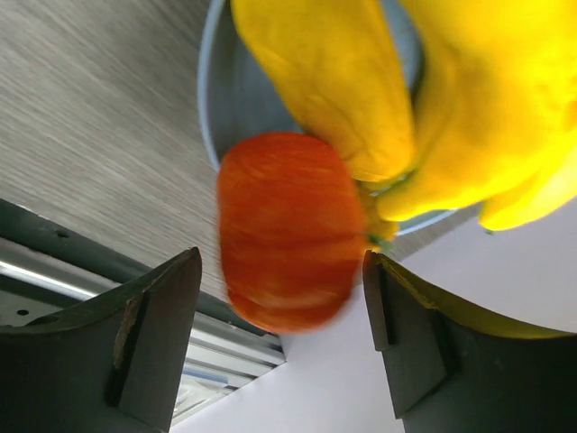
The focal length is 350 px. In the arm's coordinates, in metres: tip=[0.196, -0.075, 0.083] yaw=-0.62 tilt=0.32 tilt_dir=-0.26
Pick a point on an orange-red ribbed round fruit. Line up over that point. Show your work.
Orange-red ribbed round fruit: at (293, 225)
Where the gripper would land: (283, 258)
Gap right in the image ≈ 0.002 m
Gap up in the image ≈ 0.026 m
Image right, in the arm's axes = (cos(yaw), sin(yaw)) = (cos(-0.62), sin(-0.62)) = (0.814, -0.581)
Image up, in the arm's axes = (-sin(yaw), cos(yaw)) = (0.581, 0.814)
Move = gap right × image right + gap up × image up = 0.002 × (0.814, -0.581) + 0.026 × (0.581, 0.814) = (0.017, 0.020) m
New position = tip + move = (0.196, -0.075) + (0.017, 0.020) = (0.213, -0.055) m
Length of the move = √(0.017² + 0.020²) = 0.026 m
Lined up before the move (within 0.02 m)? 0.026 ≥ 0.02, so no
